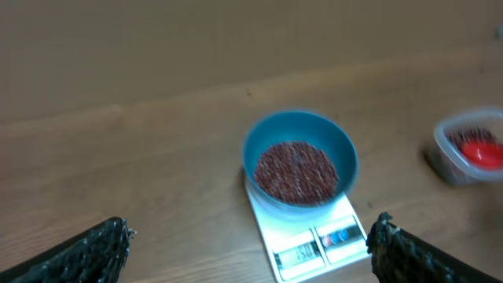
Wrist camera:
Query: Is the white rectangular kitchen scale @ (313, 237) beyond where the jaws end up after a 10cm advance along their pointing direction? (yes/no)
Result: yes
Query: Where does the deep bright blue bowl @ (295, 125) sit, left or right, with respect to the gripper? Use a full sentence.
Result: To reach the deep bright blue bowl @ (295, 125), the hand has to go right.
Query: Could you tell me the side and height adjustment to line the gripper up with the white rectangular kitchen scale @ (313, 237)? (Unit: cm) Use a full sentence.
Result: Centering the claw on the white rectangular kitchen scale @ (313, 237) means moving it 9.3cm right and 22.8cm down.
Query: Measured only along the gripper's pointing direction, how far away from the fingertips is the deep bright blue bowl @ (295, 125)? (Unit: cm) Use a full sentence.
Result: Counting only the direction the gripper points, the deep bright blue bowl @ (295, 125) is ahead of the jaw tips by 33.8cm.
